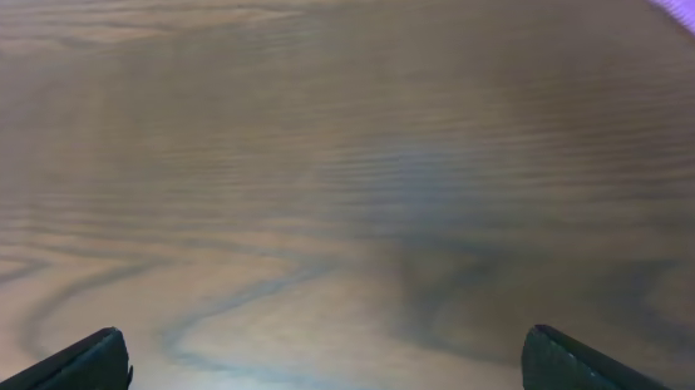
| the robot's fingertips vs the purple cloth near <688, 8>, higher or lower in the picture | Lower |
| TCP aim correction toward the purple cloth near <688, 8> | Right by 20 centimetres, then up by 8 centimetres |
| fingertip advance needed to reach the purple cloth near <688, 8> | 18 centimetres |
